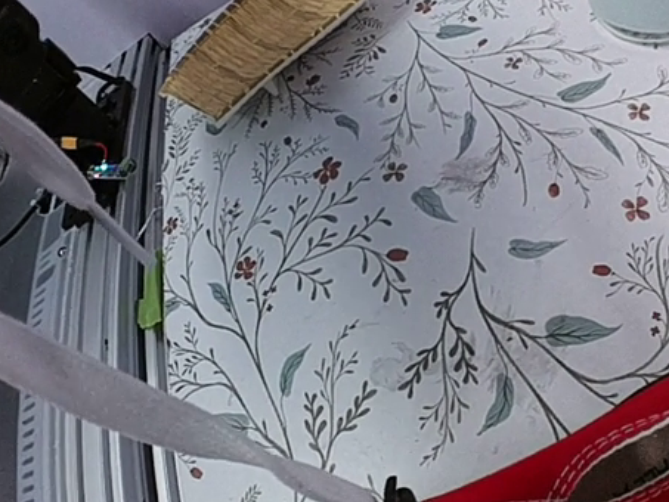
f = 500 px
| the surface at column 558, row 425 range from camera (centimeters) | 18 |
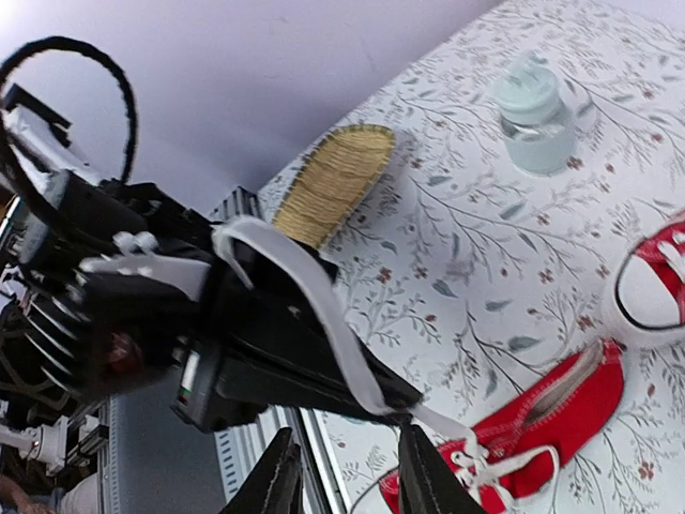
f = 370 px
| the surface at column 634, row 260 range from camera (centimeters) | 22 |
